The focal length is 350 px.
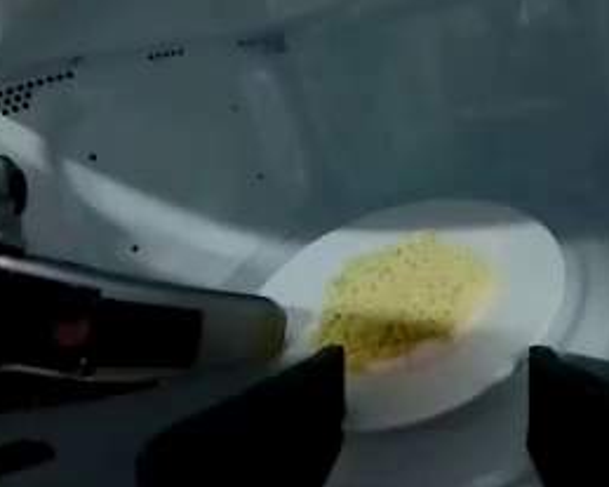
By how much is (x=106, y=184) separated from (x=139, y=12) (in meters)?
0.10

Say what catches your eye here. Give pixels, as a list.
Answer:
- plate [504,267]

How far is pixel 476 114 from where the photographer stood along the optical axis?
235mm

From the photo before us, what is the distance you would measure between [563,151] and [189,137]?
0.922ft

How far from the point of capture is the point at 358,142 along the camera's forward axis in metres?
0.32

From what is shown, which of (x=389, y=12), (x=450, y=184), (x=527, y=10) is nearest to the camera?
(x=527, y=10)

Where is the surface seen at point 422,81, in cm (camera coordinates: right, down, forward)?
(8.7, -12.7, 24.9)

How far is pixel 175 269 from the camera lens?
266 millimetres

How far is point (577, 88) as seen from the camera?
0.18 meters

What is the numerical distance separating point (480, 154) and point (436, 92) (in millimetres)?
62

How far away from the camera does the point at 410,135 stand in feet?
0.92

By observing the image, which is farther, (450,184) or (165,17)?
(450,184)

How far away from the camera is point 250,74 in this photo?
29.5 cm

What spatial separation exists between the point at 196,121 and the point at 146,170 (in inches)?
2.16

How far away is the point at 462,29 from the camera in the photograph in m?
0.21

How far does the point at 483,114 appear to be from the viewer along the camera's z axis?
0.23m

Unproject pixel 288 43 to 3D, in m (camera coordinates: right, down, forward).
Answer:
(-0.024, -0.179, 0.303)

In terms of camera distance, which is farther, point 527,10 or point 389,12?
point 389,12
